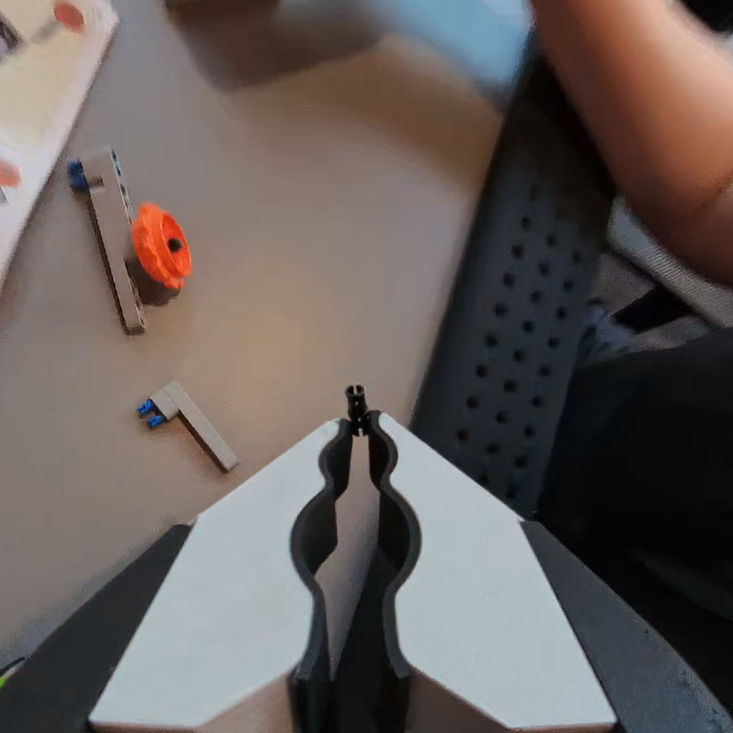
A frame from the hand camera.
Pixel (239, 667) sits 6.4 cm from the camera.
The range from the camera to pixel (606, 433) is 36.7 cm.
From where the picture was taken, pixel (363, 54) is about 38.5 cm away.
